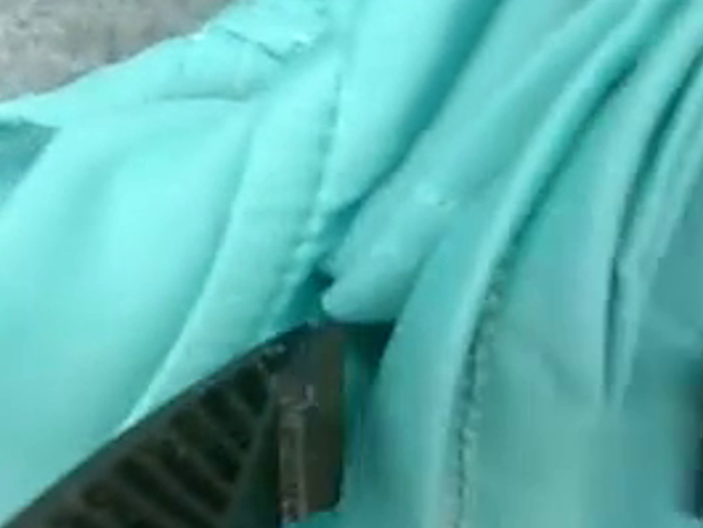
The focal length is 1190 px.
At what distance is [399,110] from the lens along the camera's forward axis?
0.371ft

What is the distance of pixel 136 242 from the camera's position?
119mm

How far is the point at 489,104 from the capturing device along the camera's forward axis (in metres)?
0.110

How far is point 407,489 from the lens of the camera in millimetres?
121

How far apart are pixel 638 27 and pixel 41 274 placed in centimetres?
6.2

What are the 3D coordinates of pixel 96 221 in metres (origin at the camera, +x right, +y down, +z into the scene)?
(-0.025, -0.004, 0.118)

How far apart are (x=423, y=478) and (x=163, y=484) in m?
0.028

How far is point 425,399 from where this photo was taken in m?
0.116

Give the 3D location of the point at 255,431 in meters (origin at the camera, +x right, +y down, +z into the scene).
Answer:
(-0.009, 0.015, 0.112)

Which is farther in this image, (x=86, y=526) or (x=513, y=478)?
(x=513, y=478)

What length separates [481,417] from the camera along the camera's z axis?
117 millimetres

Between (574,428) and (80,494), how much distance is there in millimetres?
45

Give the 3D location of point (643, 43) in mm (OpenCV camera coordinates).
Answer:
(25, -19, 100)

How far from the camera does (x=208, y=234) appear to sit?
0.387ft

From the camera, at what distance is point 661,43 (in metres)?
0.100

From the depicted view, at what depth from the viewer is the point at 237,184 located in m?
0.116

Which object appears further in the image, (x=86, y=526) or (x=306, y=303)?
(x=306, y=303)

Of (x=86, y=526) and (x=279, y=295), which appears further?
(x=279, y=295)

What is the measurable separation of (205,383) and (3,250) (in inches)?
0.94

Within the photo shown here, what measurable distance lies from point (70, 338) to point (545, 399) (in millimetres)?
48

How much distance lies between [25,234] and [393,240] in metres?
0.036
